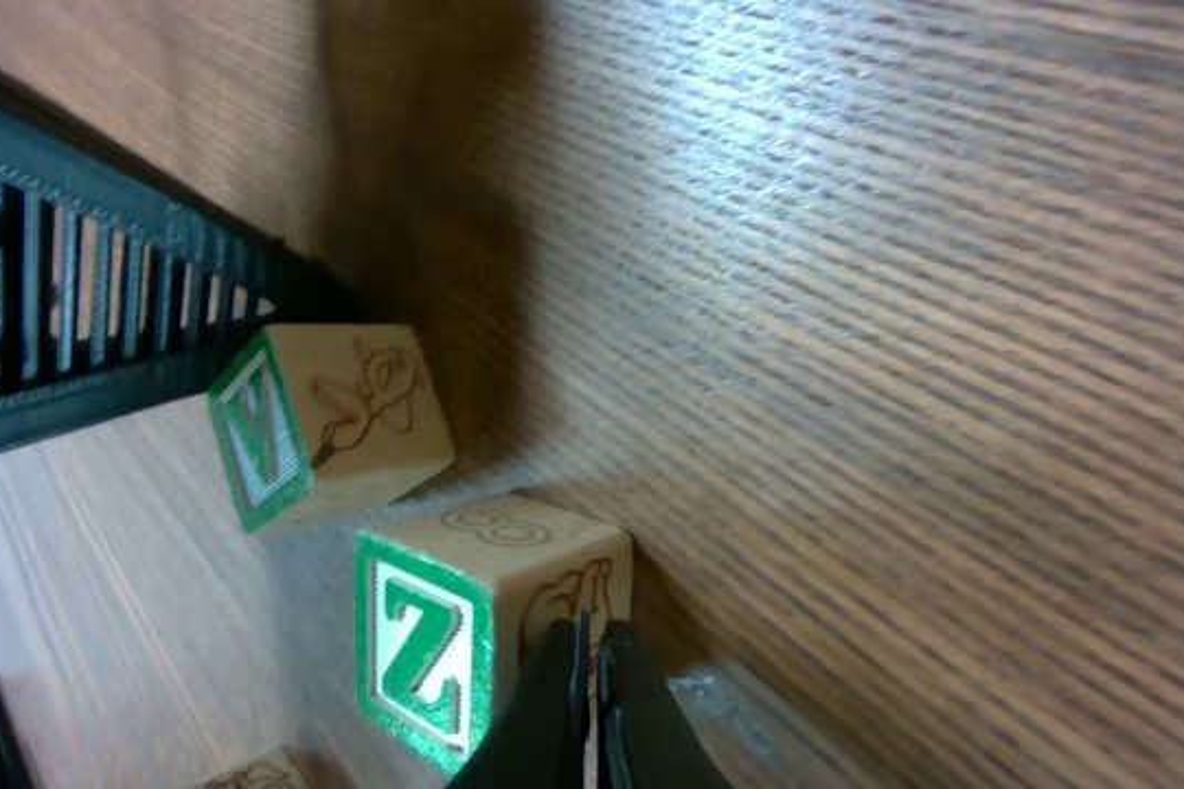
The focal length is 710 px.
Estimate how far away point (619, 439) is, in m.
0.11
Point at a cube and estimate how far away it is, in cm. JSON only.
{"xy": [494, 568], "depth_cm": 9.5}
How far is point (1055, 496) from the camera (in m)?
0.07
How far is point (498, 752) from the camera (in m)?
0.06
